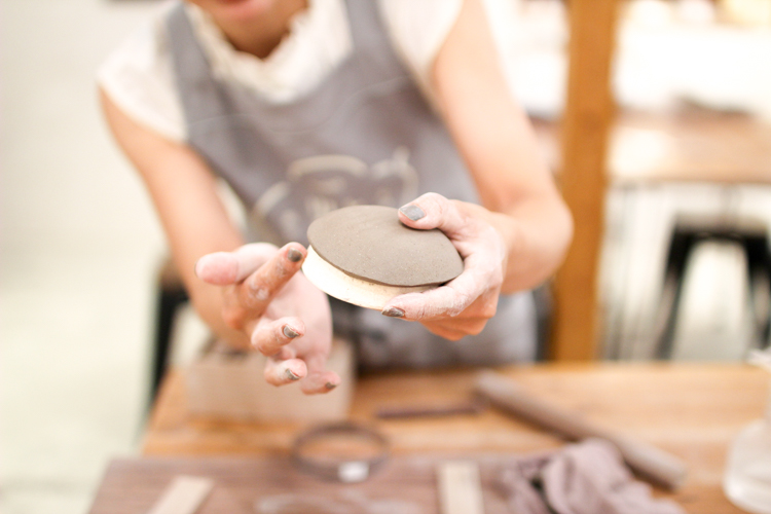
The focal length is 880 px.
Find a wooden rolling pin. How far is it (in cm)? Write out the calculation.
Position in the image: (581, 429)
Opposite edges: (476, 381), (684, 478)
Size in the image = sqrt((684 - 476)^2 + (478 - 381)^2) = 230 px
Physical size: about 24.4 cm
Distance = focal length * physical size / size in the image = 880 * 24.4 / 230 = 93.4 cm
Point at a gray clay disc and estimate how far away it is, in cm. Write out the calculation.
Position in the image: (383, 247)
Opposite edges: (309, 228), (462, 267)
Size in the image = sqrt((462 - 309)^2 + (267 - 228)^2) = 158 px
Physical size: about 11.2 cm
Distance = focal length * physical size / size in the image = 880 * 11.2 / 158 = 62.4 cm
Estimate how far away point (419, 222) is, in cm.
62.8
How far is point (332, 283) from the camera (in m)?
0.62
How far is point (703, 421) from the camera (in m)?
0.97
